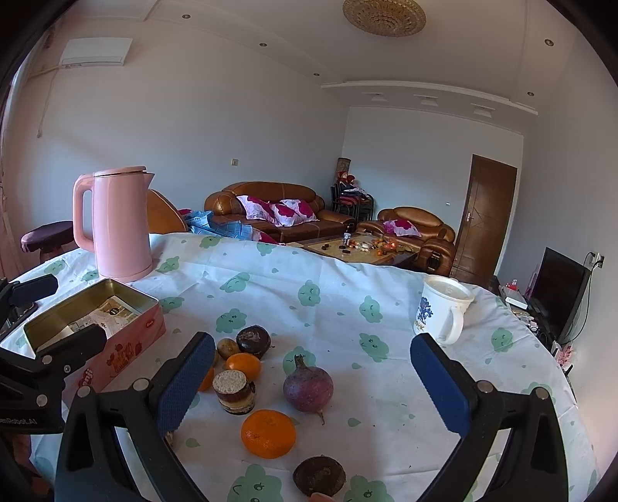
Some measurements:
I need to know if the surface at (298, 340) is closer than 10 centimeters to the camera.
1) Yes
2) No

2

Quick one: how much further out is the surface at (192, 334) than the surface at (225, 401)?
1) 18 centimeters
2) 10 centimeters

2

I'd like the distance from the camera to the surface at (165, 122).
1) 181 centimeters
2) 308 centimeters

1

